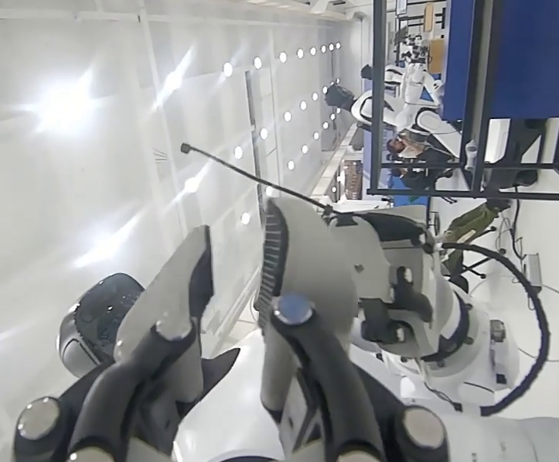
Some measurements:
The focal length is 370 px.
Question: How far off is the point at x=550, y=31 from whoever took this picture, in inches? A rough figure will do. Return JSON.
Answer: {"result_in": 59}

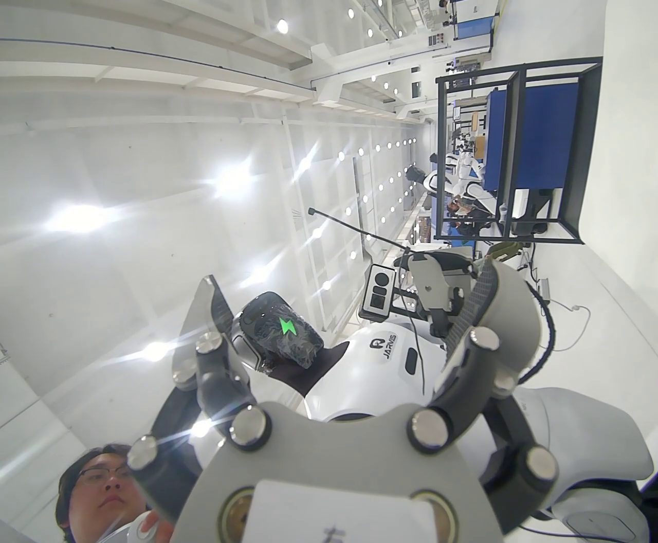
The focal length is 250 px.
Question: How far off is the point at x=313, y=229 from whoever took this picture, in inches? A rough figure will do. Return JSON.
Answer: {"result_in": 268}

